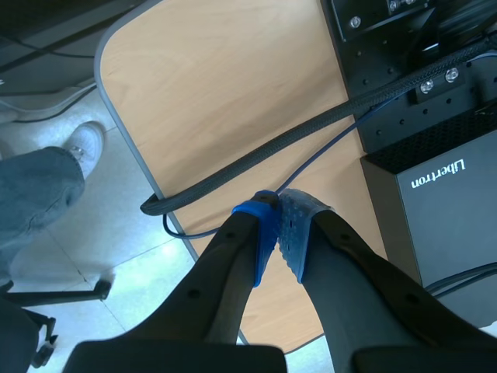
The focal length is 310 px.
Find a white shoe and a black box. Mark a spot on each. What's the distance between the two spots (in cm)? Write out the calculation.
White shoe: pixel (85, 143), depth ~ 96.9 cm
Black box: pixel (432, 182), depth ~ 31.4 cm
Difference in the image plane ~ 73.0 cm
Depth difference = 96.9 - 31.4 = 65.5 cm
Distance = sqrt(difference in the image plane**2 + depth difference**2) = sqrt(73.0**2 + 65.5**2) = 98.1 cm
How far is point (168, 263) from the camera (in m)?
1.21
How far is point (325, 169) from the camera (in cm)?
37.8
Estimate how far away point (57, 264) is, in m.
1.14
